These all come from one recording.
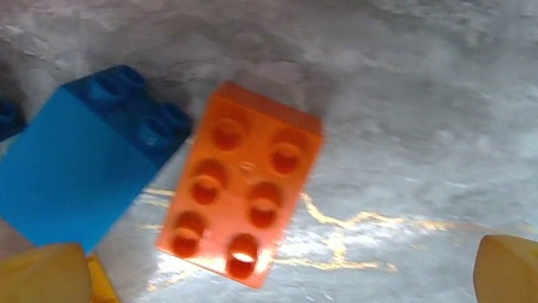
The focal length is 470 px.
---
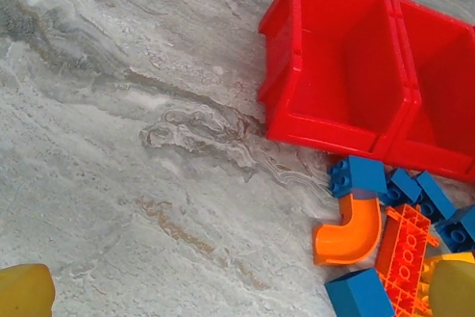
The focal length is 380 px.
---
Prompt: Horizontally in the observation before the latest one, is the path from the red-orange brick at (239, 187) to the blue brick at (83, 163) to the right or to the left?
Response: left

